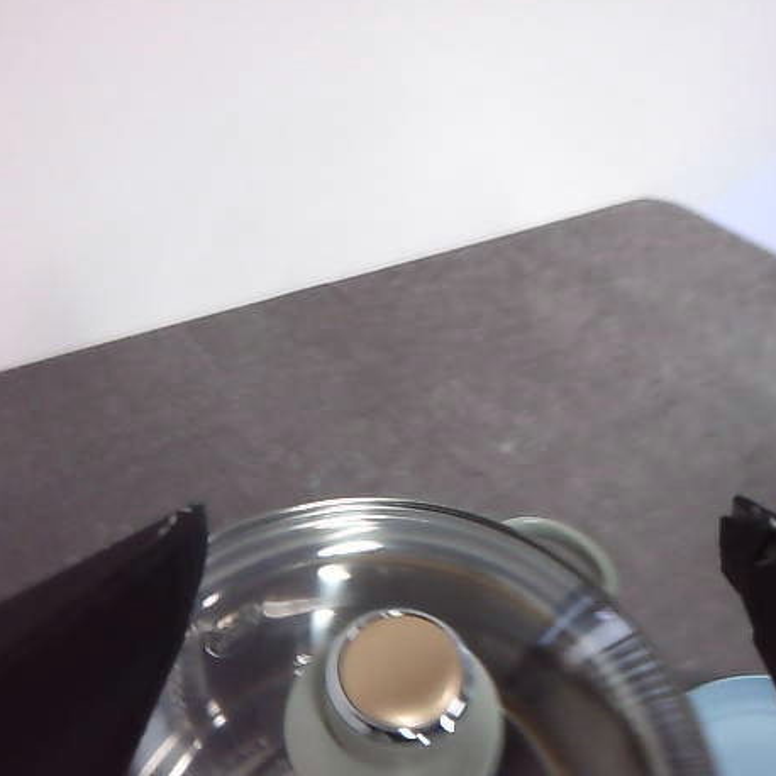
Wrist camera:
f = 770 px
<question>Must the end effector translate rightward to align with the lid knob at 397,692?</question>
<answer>No.</answer>
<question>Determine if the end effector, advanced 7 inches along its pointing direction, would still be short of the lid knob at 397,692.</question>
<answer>No.</answer>
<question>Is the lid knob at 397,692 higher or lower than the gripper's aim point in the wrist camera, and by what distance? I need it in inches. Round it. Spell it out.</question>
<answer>Down: four inches.</answer>
